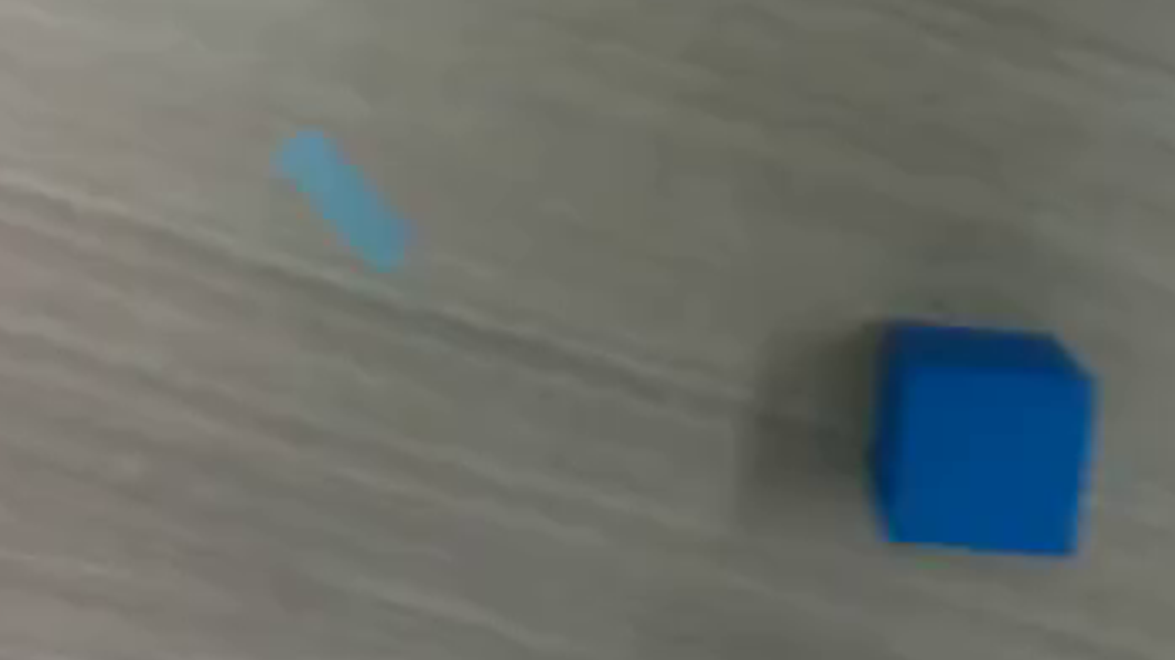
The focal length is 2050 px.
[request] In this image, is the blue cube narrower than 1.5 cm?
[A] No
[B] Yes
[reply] [A]
